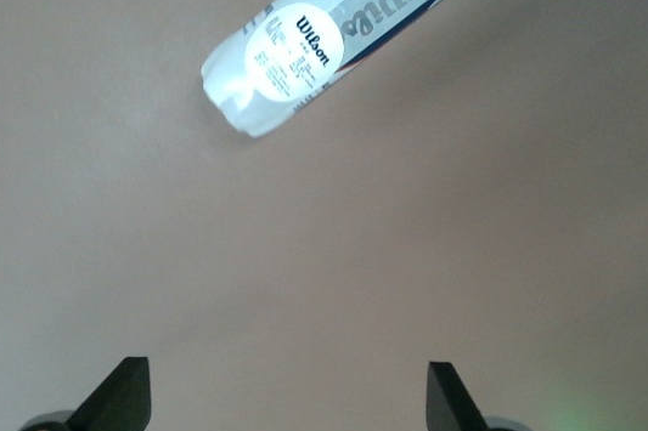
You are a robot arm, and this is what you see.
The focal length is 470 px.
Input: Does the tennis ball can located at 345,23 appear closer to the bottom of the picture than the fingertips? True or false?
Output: False.
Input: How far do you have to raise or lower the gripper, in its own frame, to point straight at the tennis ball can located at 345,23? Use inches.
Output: It's 6.8in up in the gripper's frame.
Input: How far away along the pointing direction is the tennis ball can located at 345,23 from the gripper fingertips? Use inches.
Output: I'd say 6.5in.
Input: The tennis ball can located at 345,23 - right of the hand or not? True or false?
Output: True.
